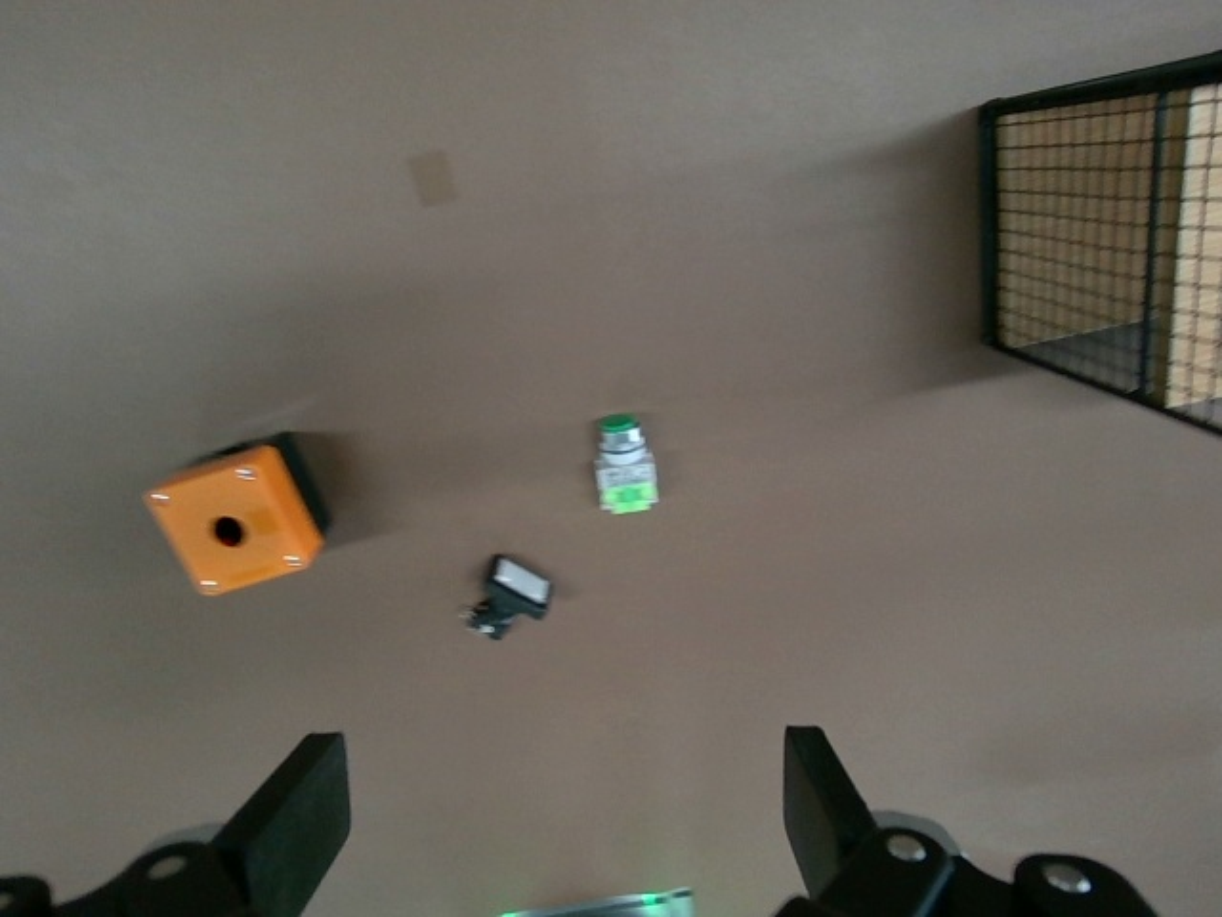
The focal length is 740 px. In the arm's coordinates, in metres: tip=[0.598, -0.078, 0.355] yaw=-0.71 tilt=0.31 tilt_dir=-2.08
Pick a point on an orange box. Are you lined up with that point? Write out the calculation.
Orange box: at (239, 516)
Spot straight below the gripper: (565, 357)
Gap right in the picture ~ -0.208 m
Gap up in the picture ~ -0.077 m
Picture right, in the arm's axes = (cos(yaw), sin(yaw)) = (cos(-0.71), sin(-0.71)) = (0.758, -0.652)
Picture up, in the arm's axes = (-sin(yaw), cos(yaw)) = (0.652, 0.758)
Move = gap right * picture right + gap up * picture up = -0.208 * (0.758, -0.652) + (-0.077) * (0.652, 0.758) = (-0.208, 0.077) m
Goal = tip + move = (0.598, -0.078) + (-0.208, 0.077) = (0.390, -0.001) m
Length of the move = sqrt((-0.208)**2 + 0.077**2) = 0.222 m
Lined up (within 0.02 m)? 0.222 >= 0.02, so no
